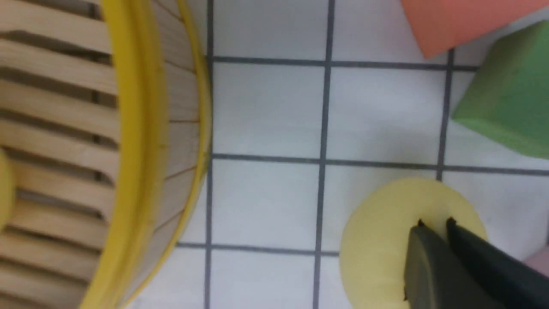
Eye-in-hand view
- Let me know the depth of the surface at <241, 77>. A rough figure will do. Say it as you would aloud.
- seventeen centimetres
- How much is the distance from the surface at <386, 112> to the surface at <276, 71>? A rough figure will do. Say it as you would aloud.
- five centimetres
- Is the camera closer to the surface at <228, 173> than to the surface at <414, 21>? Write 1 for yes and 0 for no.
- 0
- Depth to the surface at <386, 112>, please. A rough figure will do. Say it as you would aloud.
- sixteen centimetres
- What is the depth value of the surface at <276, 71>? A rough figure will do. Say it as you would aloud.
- sixteen centimetres
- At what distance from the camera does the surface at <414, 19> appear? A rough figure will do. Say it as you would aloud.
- fifteen centimetres
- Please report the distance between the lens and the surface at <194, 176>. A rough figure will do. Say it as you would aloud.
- fifteen centimetres
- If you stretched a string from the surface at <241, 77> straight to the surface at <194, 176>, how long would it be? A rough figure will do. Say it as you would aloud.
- five centimetres
